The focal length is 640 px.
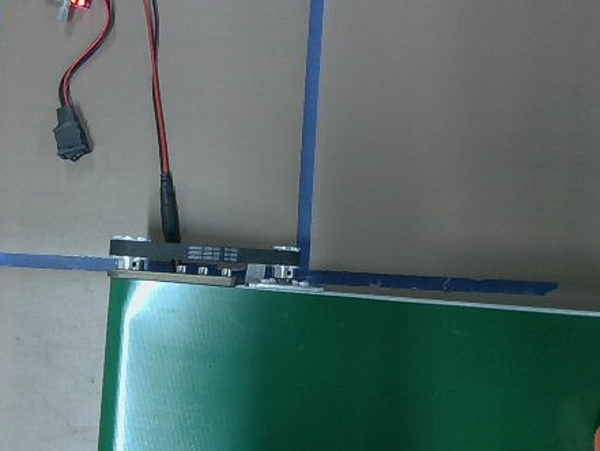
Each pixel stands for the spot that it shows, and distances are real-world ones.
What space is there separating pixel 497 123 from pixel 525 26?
0.237ft

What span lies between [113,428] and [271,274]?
138 mm

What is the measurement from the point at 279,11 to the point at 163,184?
151mm

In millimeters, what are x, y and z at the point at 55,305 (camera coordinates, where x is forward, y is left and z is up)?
(463, 183, -60)

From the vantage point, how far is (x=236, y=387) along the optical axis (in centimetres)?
38.3

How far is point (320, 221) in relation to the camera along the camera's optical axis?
0.472m

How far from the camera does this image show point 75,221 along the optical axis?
0.463 m

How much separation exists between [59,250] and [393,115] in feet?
0.874

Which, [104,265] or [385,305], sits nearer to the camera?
[385,305]

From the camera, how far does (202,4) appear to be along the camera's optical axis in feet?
1.522

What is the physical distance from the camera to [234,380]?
38.3 centimetres

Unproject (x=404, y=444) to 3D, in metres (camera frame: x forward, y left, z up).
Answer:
(0.388, -0.063, -0.133)

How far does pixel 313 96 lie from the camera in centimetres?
47.0

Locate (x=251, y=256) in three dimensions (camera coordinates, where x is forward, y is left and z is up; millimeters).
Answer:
(417, 32, -21)

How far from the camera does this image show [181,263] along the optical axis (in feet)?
1.343

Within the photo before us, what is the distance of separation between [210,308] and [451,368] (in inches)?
5.92

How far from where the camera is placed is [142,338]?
1.245 ft

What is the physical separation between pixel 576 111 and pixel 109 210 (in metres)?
0.350

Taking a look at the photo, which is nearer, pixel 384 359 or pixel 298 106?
pixel 384 359

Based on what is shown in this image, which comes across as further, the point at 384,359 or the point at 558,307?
the point at 558,307

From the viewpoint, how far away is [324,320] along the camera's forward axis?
0.386 meters
